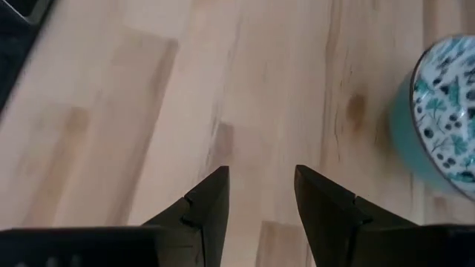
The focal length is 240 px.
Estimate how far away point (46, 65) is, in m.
0.169
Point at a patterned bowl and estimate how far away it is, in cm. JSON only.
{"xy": [433, 113], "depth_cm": 20.2}
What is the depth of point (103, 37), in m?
0.181
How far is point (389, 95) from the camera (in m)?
0.215
